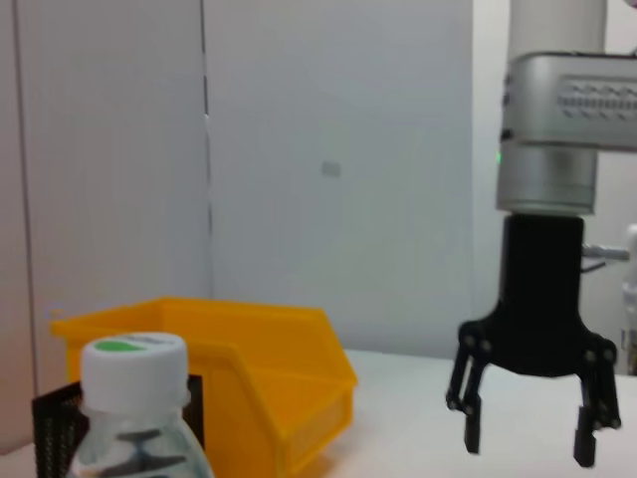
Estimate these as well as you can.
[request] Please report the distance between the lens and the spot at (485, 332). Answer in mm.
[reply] about 346 millimetres
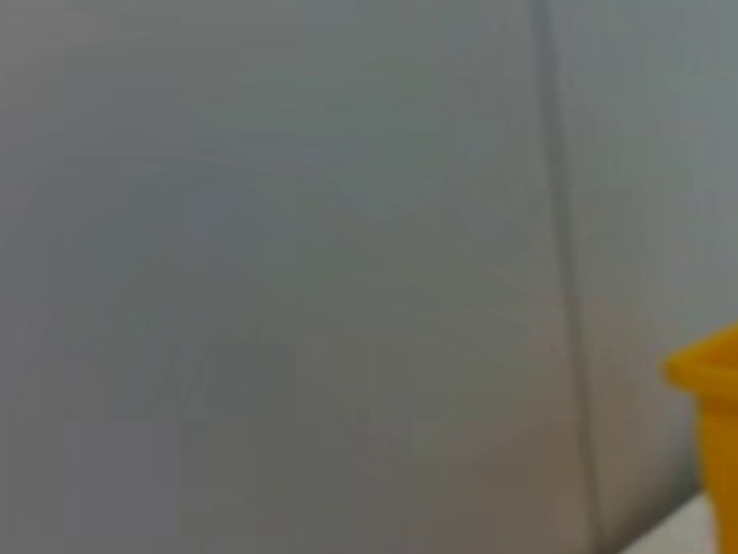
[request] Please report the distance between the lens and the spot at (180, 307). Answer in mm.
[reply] about 327 millimetres
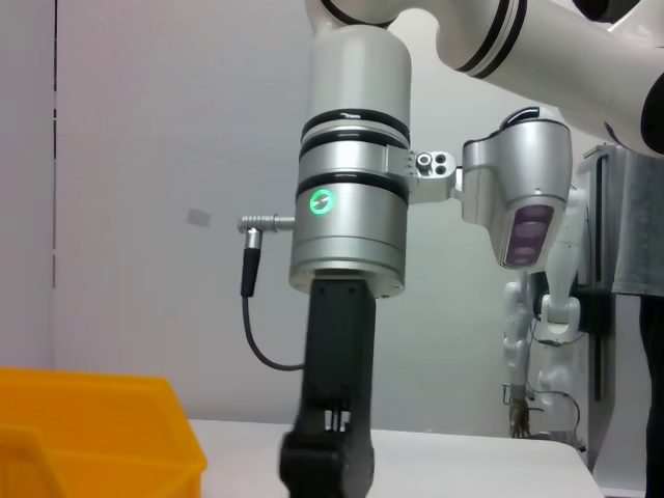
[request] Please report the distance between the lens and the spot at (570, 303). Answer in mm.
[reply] about 1737 millimetres
